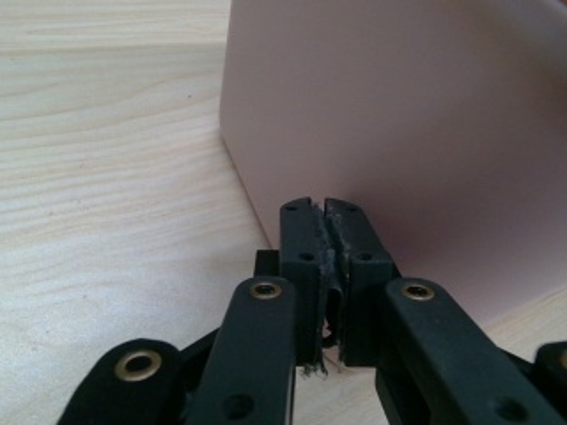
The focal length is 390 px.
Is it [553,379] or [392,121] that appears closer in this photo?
[553,379]

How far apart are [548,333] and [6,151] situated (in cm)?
25.7

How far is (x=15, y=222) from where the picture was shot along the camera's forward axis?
14.8 centimetres

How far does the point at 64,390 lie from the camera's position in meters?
0.120

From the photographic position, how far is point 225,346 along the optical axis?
6.0 cm

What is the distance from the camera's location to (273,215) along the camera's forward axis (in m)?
0.161

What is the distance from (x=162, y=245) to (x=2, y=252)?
5.6cm

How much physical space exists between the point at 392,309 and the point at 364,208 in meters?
0.035

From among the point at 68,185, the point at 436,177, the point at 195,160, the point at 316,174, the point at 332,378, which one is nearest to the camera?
the point at 436,177

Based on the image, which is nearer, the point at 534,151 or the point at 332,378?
the point at 534,151

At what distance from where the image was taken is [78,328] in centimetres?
13.1

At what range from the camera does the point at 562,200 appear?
0.064 metres

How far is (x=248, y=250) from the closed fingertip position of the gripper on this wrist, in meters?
0.057

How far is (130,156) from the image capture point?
180mm

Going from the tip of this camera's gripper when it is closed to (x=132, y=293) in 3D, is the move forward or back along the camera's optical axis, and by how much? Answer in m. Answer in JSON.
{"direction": "forward", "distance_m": 0.029}

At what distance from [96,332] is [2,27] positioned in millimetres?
189

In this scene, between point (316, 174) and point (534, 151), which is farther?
point (316, 174)

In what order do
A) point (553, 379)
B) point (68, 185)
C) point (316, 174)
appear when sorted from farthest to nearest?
point (68, 185) > point (316, 174) > point (553, 379)

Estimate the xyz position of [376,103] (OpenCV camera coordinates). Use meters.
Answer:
(0.020, -0.024, 0.084)

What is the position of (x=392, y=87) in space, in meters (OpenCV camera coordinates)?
(0.022, -0.026, 0.079)

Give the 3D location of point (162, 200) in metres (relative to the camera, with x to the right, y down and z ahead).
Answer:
(-0.053, -0.005, 0.169)

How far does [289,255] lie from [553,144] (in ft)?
0.170

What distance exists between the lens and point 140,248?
0.154 m

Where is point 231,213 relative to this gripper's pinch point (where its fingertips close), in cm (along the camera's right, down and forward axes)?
(-3.4, -0.7, 6.1)

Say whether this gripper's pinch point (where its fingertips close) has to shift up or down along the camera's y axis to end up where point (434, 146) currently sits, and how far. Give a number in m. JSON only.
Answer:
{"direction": "up", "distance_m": 0.021}

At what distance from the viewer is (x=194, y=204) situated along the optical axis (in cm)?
17.2

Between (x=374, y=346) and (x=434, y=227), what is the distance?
0.094 feet
